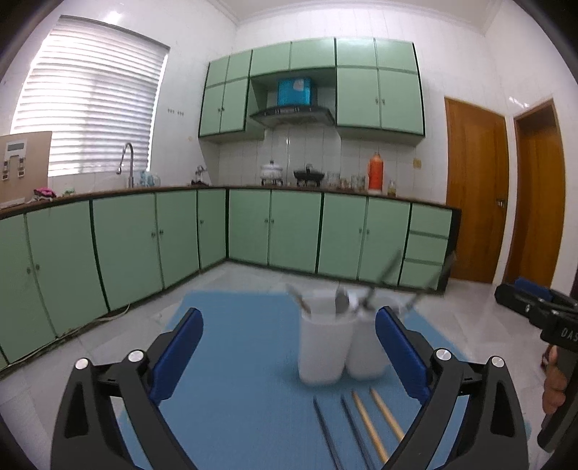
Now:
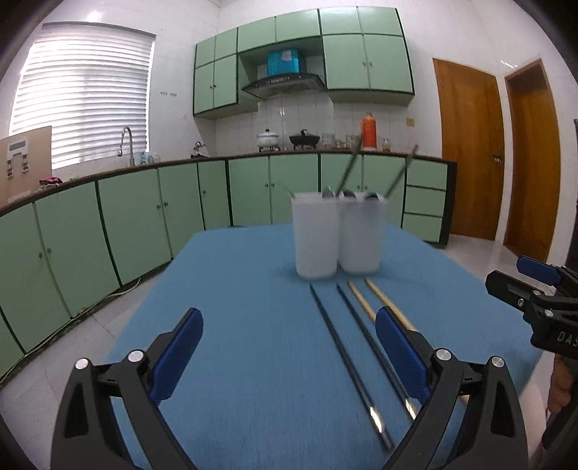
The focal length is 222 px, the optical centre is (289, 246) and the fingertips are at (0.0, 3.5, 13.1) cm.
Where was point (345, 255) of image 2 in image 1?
[352, 356]
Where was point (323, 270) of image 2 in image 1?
[328, 374]
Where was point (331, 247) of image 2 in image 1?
[339, 355]
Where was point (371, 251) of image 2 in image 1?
[379, 354]
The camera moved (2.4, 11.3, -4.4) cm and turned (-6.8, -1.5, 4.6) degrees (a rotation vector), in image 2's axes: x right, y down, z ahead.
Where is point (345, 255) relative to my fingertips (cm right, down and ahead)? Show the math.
Match in image 1: (352, 356)
Lens distortion: too large to triangulate
Depth ≈ 34.4 cm
Right of the camera ≈ 8.9 cm
Down from the camera ≈ 1.3 cm
Offset = (right, down, depth) - fingertips = (8.9, 1.3, 34.4) - (0.0, 3.5, 13.1) = (8.9, -2.2, 21.3) cm
Between the fingers? no
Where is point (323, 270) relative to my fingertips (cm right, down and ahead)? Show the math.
Match in image 1: (328, 374)
Lens distortion: too large to triangulate
Depth ≈ 33.9 cm
Right of the camera = (x - centre x) * depth / focal length = (323 - 289) * 33.9 / 222 = 5.2 cm
Down from the camera = (y - centre y) * depth / focal length = (270 - 246) * 33.9 / 222 = 3.7 cm
Offset = (right, down, depth) - fingertips = (5.2, 3.7, 33.9) - (0.0, 3.5, 13.1) = (5.2, 0.2, 20.8) cm
Between the fingers? no
